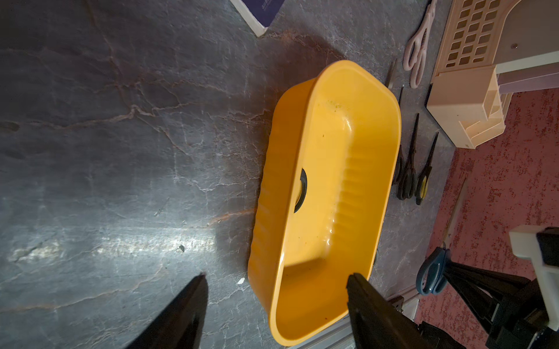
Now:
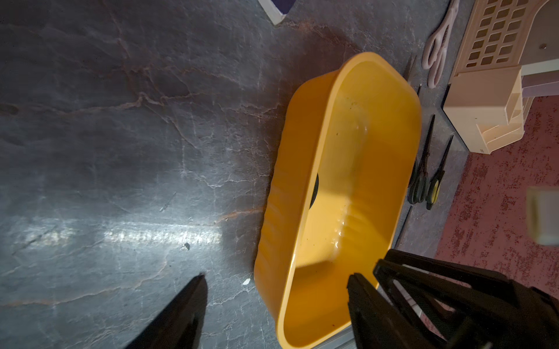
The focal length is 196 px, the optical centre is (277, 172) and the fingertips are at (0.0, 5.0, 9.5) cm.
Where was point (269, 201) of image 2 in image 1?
[259, 202]
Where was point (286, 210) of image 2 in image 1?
[274, 209]
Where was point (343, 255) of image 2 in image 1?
[334, 252]
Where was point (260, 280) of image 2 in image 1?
[254, 279]
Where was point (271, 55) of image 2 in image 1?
[256, 64]
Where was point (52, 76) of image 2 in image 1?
[50, 94]
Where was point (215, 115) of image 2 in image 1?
[204, 122]
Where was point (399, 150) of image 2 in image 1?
[381, 149]
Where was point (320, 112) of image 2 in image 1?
[301, 117]
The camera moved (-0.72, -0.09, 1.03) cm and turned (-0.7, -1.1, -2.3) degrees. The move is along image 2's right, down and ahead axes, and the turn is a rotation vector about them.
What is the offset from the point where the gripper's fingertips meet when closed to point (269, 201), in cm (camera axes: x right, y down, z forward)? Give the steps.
Same point in image 1: (259, 202)
Lens distortion: small
Without the rotation = (259, 202) rotated by (0.7, 1.1, 2.3) degrees = (262, 199)
Shift in x = 262 - 269 = -7 px, too small to triangulate
Estimated depth ~ 19.0 cm
Right of the camera ~ -0.8 cm
Down from the camera ~ 2.6 cm
From the fingertips = (right, down, depth) - fingertips = (-0.8, 2.6, 19.0) - (0.0, 5.0, 9.5) = (-0.8, -2.4, 9.5) cm
Between the fingers? no
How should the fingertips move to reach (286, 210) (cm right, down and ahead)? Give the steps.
Same point in image 1: (274, 209)
Lens distortion: small, but non-square pixels can throw off triangulation
Estimated depth ~ 15.9 cm
Right of the camera ~ 0.7 cm
Down from the camera ~ 2.8 cm
From the fingertips = (right, down, depth) - fingertips = (0.7, 2.8, 15.9) - (0.0, 5.0, 9.5) = (0.7, -2.2, 6.4) cm
Between the fingers? no
